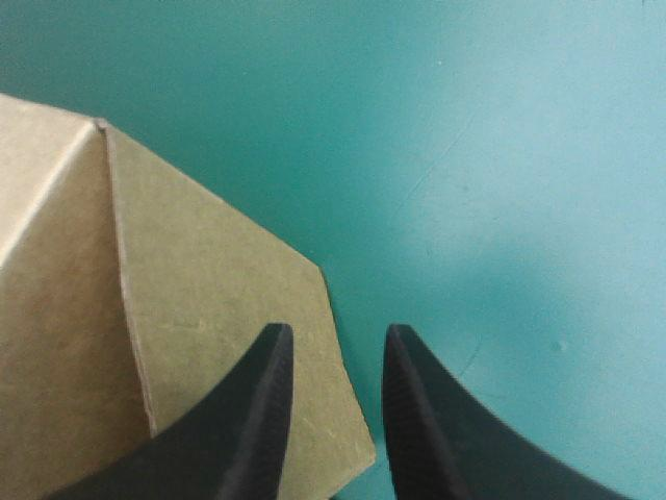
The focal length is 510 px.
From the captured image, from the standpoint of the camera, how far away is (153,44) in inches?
12.97

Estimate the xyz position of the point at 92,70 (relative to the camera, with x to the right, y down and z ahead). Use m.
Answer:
(-0.159, -0.103, 0.345)

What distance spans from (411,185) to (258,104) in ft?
0.341

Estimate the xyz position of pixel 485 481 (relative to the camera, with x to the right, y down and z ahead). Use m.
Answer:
(0.019, 0.031, 0.063)

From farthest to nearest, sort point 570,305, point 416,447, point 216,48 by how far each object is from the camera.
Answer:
point 216,48, point 570,305, point 416,447

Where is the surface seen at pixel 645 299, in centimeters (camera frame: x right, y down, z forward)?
(14.3, 3.4, 23.7)

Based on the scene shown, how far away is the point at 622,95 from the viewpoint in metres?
0.243

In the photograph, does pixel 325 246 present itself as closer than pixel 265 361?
No

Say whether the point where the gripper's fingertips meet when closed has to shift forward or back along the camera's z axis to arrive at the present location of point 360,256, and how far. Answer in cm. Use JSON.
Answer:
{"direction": "forward", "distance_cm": 15.8}

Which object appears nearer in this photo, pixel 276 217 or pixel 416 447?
pixel 416 447

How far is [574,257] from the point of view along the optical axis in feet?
0.811

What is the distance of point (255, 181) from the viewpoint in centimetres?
30.3

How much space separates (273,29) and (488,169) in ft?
0.486

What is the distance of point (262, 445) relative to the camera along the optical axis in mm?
81

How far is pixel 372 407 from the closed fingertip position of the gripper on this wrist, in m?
0.166

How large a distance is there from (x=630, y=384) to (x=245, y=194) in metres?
0.220

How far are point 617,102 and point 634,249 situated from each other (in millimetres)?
69

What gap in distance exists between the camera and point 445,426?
78mm

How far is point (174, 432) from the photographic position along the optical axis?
0.075 meters

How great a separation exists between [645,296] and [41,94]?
0.384m

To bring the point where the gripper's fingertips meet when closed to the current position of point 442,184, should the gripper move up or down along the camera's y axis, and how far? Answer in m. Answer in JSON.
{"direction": "up", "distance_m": 0.053}

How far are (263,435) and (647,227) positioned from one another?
223 mm

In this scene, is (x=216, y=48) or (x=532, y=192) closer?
(x=532, y=192)

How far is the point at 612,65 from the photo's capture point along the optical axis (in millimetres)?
245

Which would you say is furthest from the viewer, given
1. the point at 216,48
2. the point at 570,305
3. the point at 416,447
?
the point at 216,48

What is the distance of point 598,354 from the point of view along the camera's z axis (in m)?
0.242

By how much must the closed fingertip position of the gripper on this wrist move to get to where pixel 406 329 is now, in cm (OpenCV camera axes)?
(1.5, -0.9, -0.6)
